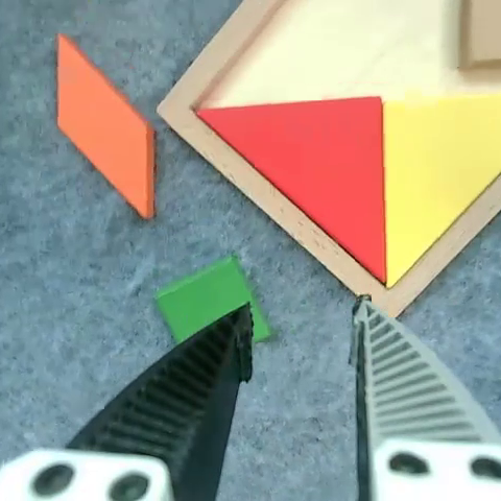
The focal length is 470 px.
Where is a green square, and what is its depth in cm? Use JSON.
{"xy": [210, 301], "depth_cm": 18.6}
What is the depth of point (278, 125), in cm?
17.6
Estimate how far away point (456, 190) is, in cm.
17.5
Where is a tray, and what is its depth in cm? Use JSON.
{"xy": [271, 191], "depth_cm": 18.0}
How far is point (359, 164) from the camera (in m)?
0.175
